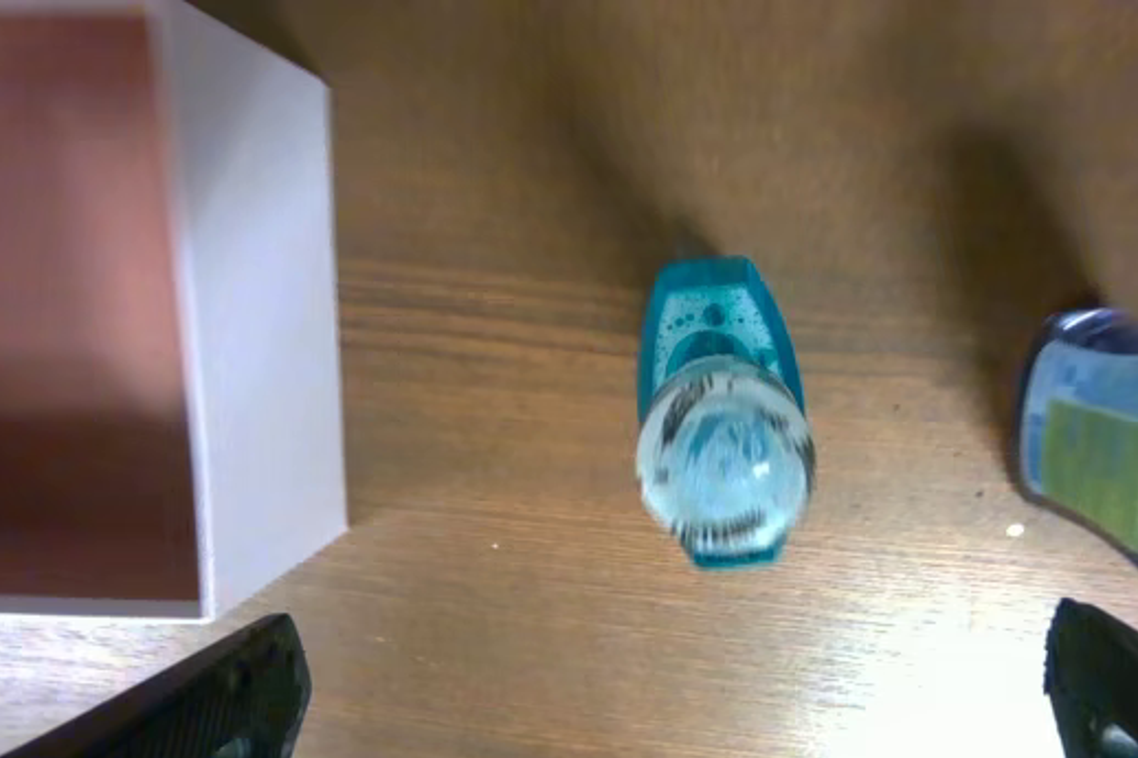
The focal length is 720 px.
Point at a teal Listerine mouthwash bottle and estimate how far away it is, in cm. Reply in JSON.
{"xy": [726, 451], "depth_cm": 12.0}
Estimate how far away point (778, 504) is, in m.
0.121
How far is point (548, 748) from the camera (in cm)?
32.3
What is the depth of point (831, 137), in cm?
27.8
